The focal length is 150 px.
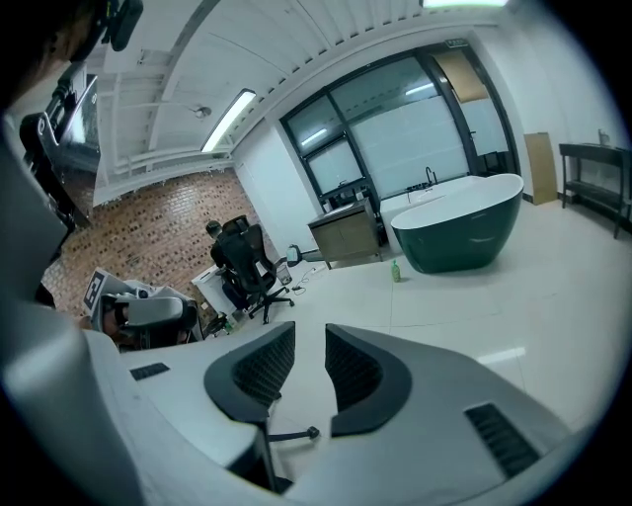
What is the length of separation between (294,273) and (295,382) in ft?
6.029

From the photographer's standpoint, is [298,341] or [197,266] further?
[197,266]

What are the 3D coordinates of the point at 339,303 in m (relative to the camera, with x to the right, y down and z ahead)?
(0.262, 0.522, 1.427)

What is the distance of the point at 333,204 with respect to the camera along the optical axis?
101.89 inches

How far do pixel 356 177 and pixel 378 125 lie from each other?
872 millimetres

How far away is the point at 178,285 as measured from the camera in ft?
5.449

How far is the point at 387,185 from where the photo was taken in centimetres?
208.7

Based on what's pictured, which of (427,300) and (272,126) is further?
(272,126)

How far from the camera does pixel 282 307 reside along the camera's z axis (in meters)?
1.778

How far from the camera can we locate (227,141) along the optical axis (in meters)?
2.202

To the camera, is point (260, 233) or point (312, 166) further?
point (312, 166)

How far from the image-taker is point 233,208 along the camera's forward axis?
2.646 m

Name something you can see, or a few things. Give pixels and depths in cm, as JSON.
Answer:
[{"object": "bottle", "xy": [396, 272], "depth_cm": 127.1}]

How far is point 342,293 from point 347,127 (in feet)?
7.644

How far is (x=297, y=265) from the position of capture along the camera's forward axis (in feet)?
9.342

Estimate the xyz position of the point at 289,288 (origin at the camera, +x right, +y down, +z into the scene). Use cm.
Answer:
(-34.4, 54.8, 218.3)

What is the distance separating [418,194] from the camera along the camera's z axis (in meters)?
1.788

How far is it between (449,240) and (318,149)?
225.8cm
